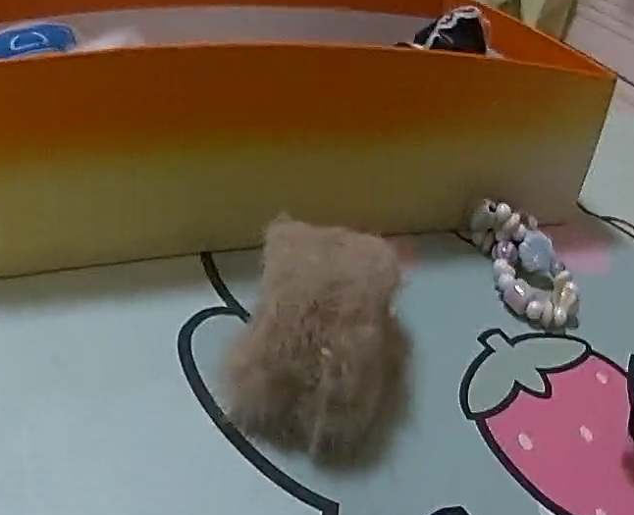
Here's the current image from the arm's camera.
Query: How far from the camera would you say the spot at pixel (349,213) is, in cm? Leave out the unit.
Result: 19.4
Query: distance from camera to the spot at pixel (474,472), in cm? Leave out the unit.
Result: 13.4
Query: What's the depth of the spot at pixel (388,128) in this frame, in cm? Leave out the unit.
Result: 17.7
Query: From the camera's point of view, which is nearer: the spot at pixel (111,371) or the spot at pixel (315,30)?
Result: spot at pixel (111,371)
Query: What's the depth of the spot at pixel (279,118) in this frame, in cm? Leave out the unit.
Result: 16.2
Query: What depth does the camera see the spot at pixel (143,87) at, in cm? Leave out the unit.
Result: 14.2
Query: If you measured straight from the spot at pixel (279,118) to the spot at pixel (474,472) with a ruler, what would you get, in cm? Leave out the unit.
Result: 10.3
